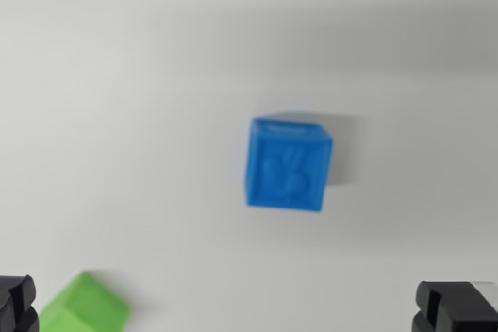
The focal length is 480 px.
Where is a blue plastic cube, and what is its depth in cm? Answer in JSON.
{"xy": [290, 152], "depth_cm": 32.9}
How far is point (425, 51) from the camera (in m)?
0.362
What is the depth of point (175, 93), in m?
0.367
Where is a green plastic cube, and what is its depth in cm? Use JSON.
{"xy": [82, 323], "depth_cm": 35.8}
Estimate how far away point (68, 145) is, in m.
0.375
